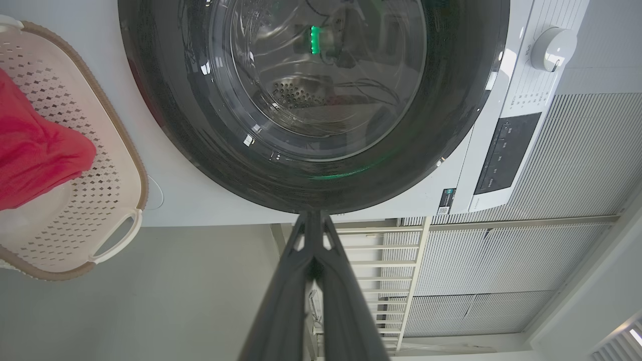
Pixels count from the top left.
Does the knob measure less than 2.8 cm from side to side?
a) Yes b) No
b
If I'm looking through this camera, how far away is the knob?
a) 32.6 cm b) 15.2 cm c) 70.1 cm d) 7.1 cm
a
